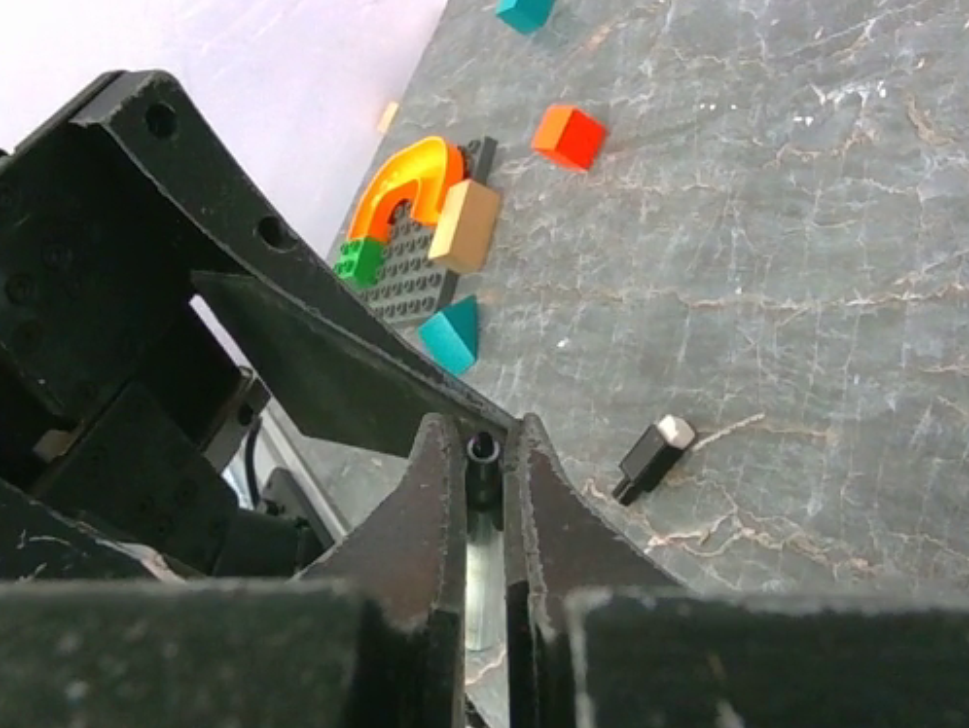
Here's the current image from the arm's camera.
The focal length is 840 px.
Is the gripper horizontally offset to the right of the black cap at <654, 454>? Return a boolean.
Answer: False
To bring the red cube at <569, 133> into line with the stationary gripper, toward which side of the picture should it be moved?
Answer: Left.
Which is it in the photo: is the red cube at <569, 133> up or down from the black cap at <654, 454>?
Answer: Up.
